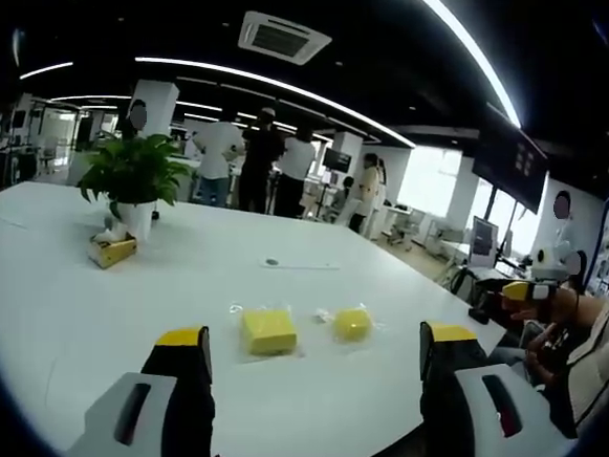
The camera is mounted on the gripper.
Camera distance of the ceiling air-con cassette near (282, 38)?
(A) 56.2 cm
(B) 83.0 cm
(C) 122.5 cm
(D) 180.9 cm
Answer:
(D) 180.9 cm
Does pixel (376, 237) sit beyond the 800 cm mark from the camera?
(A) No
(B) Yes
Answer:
(A) No
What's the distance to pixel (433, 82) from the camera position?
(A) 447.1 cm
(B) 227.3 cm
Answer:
(B) 227.3 cm
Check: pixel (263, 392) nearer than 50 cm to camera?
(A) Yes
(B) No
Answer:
(A) Yes
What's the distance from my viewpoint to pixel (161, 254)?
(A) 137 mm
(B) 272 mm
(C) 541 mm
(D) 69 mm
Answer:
(C) 541 mm
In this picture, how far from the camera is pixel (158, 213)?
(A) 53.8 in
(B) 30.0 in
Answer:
(B) 30.0 in
